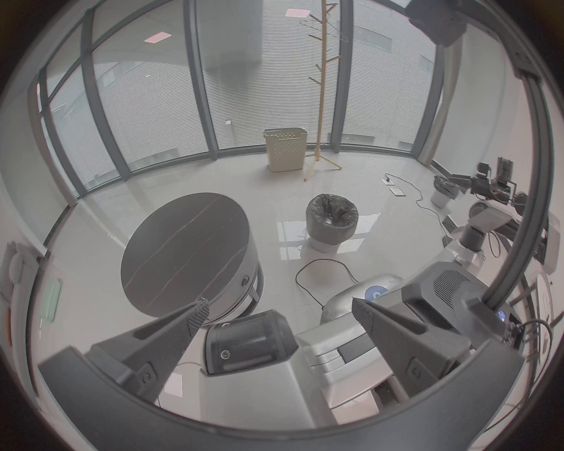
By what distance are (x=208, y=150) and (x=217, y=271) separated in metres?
1.792

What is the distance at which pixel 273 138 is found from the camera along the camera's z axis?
1.136 meters

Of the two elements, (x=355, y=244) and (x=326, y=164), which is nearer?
(x=355, y=244)

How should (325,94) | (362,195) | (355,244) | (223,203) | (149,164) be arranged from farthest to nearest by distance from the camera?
(149,164) → (325,94) → (362,195) → (355,244) → (223,203)

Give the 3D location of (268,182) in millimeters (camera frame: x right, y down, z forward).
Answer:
(-105, -375, 1269)

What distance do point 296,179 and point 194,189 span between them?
0.916m

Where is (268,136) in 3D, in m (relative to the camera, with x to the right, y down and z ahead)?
(-0.098, -0.732, 1.127)

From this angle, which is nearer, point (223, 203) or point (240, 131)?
point (223, 203)

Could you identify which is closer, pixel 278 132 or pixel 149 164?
pixel 278 132

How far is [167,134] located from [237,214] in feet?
5.956

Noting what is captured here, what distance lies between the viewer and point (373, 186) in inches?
48.85

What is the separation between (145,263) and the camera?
1.249ft

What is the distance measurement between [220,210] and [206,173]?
3.827ft

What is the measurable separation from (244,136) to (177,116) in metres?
0.830

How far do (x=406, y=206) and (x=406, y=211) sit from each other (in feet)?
0.266

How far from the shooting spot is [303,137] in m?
1.180

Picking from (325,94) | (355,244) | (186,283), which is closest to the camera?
(186,283)

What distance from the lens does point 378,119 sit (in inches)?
59.18

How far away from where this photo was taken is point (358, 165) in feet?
4.933

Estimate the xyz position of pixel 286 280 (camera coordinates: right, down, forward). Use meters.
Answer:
(0.029, 0.263, 0.720)

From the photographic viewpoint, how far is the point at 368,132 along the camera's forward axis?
64.46 inches

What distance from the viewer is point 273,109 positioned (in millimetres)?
1410

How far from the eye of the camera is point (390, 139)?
169.7 centimetres
